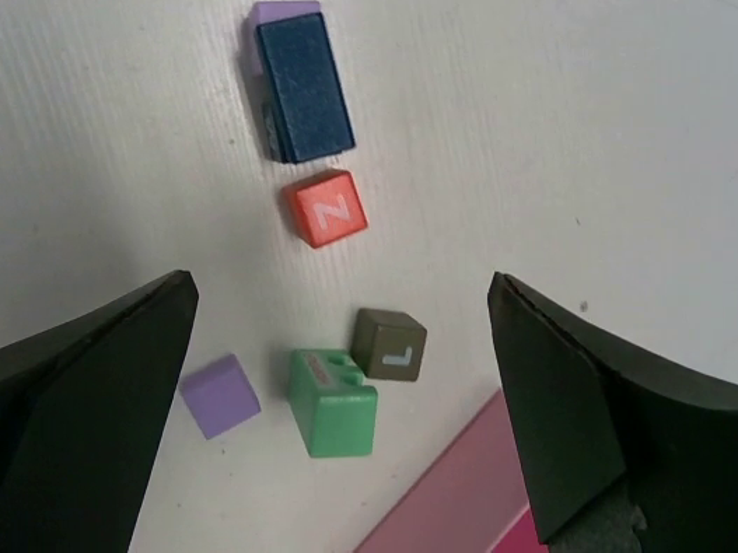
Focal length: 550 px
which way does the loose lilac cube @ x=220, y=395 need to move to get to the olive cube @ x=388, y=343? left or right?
right

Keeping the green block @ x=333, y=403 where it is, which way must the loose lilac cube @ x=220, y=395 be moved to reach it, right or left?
right

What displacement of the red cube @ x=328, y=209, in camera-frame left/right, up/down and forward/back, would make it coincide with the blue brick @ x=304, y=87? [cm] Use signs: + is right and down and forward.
-0.8, -5.1, -2.5

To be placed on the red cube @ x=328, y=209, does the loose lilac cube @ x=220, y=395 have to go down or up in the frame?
up

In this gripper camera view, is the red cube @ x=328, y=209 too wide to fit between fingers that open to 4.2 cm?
no

